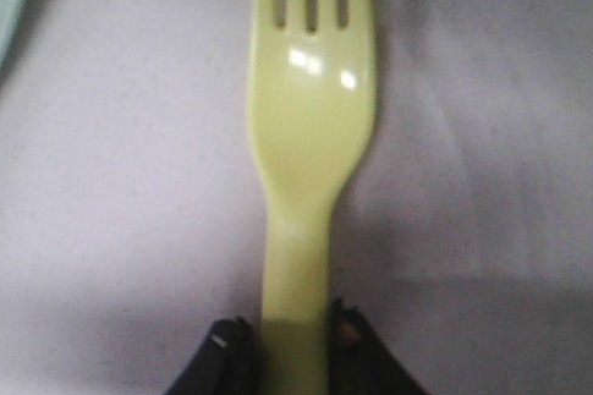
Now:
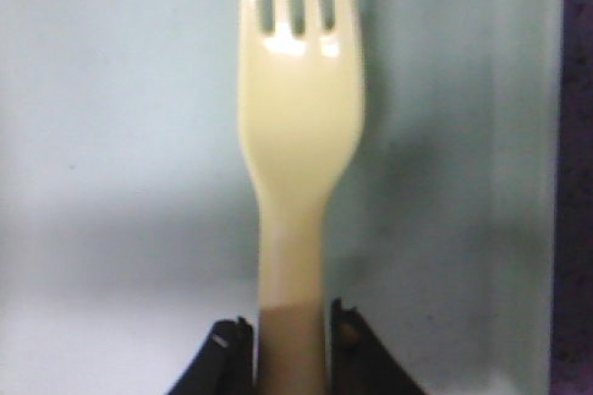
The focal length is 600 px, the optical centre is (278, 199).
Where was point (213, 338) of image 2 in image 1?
on the gripper
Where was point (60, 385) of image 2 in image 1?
out of view
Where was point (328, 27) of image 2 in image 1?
moved
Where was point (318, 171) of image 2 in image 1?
moved
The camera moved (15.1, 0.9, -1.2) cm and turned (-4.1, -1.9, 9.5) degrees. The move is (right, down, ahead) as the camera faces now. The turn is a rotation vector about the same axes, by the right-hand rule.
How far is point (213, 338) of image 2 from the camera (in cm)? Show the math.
Same point in image 1: it moves with the camera, so can't triangulate
Estimated depth ≈ 10.4 cm
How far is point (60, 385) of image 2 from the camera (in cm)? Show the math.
Same point in image 1: out of view, so can't triangulate
Estimated depth ≈ 15.0 cm
